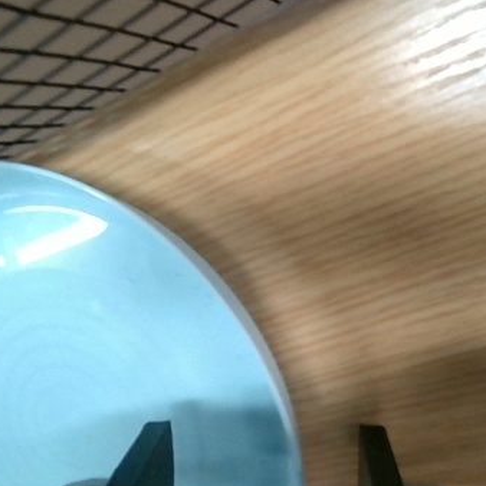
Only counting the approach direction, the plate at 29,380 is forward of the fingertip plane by 0.028 m.
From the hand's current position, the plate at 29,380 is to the left.
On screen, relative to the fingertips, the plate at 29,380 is higher.
